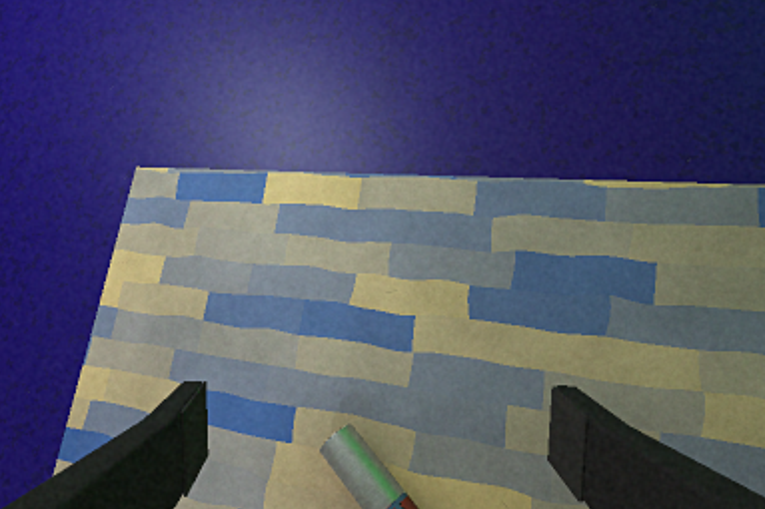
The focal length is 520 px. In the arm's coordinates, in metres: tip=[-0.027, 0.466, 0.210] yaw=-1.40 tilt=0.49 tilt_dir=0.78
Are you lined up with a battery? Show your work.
Battery: at (384, 500)
Spot straight below the gripper: (433, 414)
Gap right in the image ≈ -0.021 m
Gap up in the image ≈ -0.038 m
Image right, in the arm's axes = (cos(yaw), sin(yaw)) = (cos(-1.40), sin(-1.40)) = (0.170, -0.985)
Image up, in the arm's axes = (-sin(yaw), cos(yaw)) = (0.985, 0.170)
Move = gap right · image right + gap up · image up = -0.021 · (0.170, -0.985) + (-0.038) · (0.985, 0.170) = (-0.041, 0.014) m
Target = tip + move = (-0.027, 0.466) + (-0.041, 0.014) = (-0.068, 0.480) m
Length of the move = √((-0.041)² + 0.014²) = 0.043 m
Lined up (within 0.02 m)? 0.043 ≥ 0.02, so no
